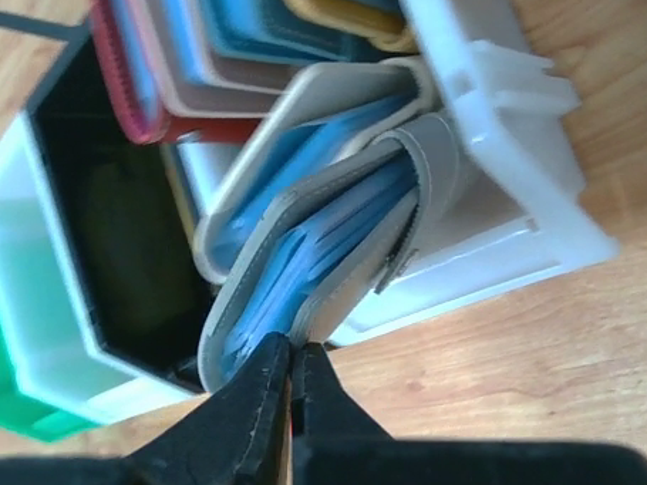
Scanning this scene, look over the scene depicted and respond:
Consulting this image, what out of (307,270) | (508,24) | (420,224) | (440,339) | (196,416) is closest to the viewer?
(196,416)

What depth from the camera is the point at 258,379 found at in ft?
0.357

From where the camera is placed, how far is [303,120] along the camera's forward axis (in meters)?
0.187

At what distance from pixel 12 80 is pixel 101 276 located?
292mm

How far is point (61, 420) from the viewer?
46.4 centimetres

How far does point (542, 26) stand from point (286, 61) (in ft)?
0.312

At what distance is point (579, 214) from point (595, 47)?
0.229 ft

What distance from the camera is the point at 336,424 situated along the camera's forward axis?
8.8cm

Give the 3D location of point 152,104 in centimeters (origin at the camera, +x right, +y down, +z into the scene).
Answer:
(-5.8, -4.7, 20.9)

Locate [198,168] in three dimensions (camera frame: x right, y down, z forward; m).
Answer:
(-0.048, -0.028, 0.236)

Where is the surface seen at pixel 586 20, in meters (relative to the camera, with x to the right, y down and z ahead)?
(0.090, -0.075, 0.211)

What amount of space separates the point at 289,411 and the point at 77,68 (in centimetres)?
26.3

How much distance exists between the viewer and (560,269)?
7.63 inches

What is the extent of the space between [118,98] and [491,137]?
0.131 m

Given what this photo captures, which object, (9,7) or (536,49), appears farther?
(9,7)

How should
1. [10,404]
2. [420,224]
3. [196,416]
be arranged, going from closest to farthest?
1. [196,416]
2. [420,224]
3. [10,404]

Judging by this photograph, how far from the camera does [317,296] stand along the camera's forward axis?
5.45 inches

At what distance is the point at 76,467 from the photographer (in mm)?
33

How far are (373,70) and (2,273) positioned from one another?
12.78 inches

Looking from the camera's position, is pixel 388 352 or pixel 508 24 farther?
pixel 388 352

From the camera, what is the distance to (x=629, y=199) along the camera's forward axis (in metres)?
0.208

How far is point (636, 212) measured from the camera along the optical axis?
0.681 ft

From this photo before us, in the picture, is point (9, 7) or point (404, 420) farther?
point (9, 7)
